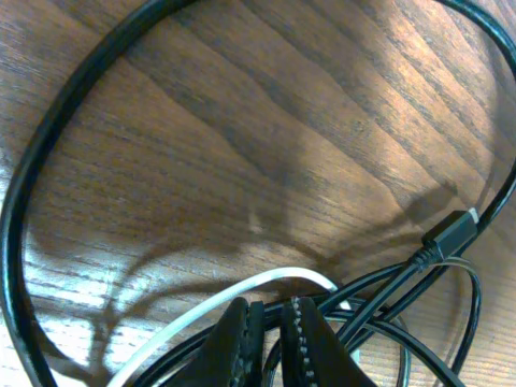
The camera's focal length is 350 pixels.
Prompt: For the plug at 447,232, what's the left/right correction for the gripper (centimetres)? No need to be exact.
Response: Best guess: 7 centimetres to the right.

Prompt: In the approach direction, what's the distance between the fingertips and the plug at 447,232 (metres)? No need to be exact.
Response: 0.04 metres ahead.

